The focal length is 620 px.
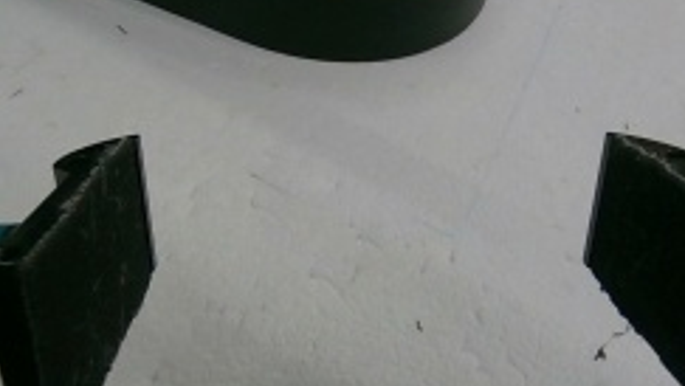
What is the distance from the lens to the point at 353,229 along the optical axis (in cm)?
18.4

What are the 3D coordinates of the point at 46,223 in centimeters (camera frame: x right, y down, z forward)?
(-3.7, 0.4, 7.5)

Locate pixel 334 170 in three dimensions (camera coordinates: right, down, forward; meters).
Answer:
(-0.003, -0.007, 0.198)

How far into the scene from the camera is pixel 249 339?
0.517 feet

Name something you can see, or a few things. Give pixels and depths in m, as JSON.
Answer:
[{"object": "white mat", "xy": [359, 333], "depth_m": 0.163}]

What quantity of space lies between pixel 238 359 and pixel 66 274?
84 millimetres

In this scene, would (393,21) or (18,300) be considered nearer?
(18,300)

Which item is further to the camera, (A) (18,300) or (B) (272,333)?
(B) (272,333)

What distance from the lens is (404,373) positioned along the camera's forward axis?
0.158 m

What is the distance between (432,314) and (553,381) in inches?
1.42

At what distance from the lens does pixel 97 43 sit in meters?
0.218

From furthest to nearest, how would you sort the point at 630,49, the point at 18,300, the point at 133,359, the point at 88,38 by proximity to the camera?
the point at 630,49 → the point at 88,38 → the point at 133,359 → the point at 18,300

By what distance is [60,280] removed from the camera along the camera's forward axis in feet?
0.245

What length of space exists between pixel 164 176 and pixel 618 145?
130mm

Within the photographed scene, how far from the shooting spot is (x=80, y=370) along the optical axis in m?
0.079

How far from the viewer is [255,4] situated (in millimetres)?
217

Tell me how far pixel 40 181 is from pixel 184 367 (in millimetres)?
74

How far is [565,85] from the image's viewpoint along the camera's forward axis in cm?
24.3
